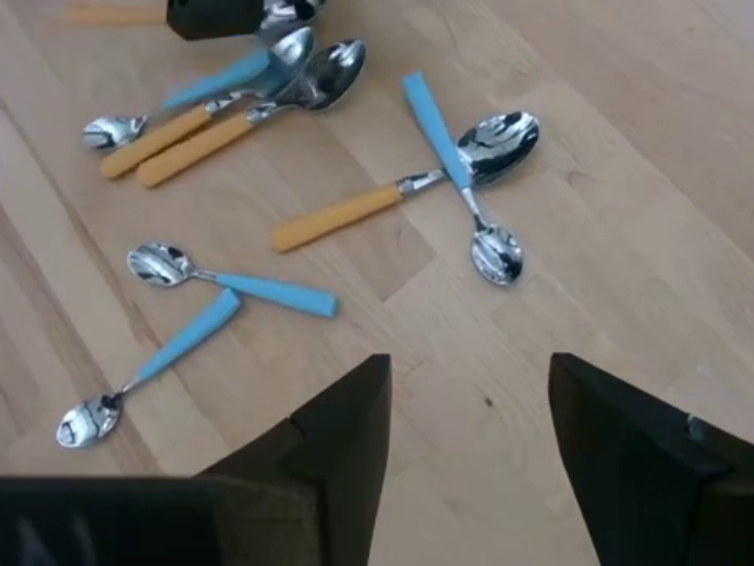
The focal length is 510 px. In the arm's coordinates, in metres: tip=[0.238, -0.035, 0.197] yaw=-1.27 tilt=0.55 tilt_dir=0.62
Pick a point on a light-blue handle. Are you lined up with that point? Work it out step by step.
Light-blue handle: at (415, 88)
Going straight down, the gripper lands at: (502, 370)
Gap right in the image ≈ -0.052 m
Gap up in the image ≈ 0.186 m
Image right, in the arm's axes = (cos(yaw), sin(yaw)) = (cos(-1.27), sin(-1.27)) = (0.296, -0.955)
Image up, in the arm's axes = (-sin(yaw), cos(yaw)) = (0.955, 0.296)
Move = gap right * image right + gap up * image up = -0.052 * (0.296, -0.955) + 0.186 * (0.955, 0.296) = (0.162, 0.105) m
New position = tip + move = (0.238, -0.035) + (0.162, 0.105) = (0.400, 0.070) m
Length of the move = sqrt(0.162^2 + 0.105^2) = 0.193 m
Lined up (within 0.02 m)? 0.193 >= 0.02, so no
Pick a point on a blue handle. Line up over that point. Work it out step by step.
Blue handle: at (223, 307)
Going straight down, the gripper lands at: (502, 370)
Gap right in the image ≈ -0.183 m
Gap up in the image ≈ 0.041 m
Image right, in the arm's axes = (cos(yaw), sin(yaw)) = (cos(-1.27), sin(-1.27)) = (0.296, -0.955)
Image up, in the arm's axes = (-sin(yaw), cos(yaw)) = (0.955, 0.296)
Move = gap right * image right + gap up * image up = -0.183 * (0.296, -0.955) + 0.041 * (0.955, 0.296) = (-0.015, 0.187) m
New position = tip + move = (0.238, -0.035) + (-0.015, 0.187) = (0.223, 0.152) m
Length of the move = sqrt((-0.015)^2 + 0.187^2) = 0.188 m
Lined up to begin with (within 0.02 m)? 0.188 >= 0.02, so no
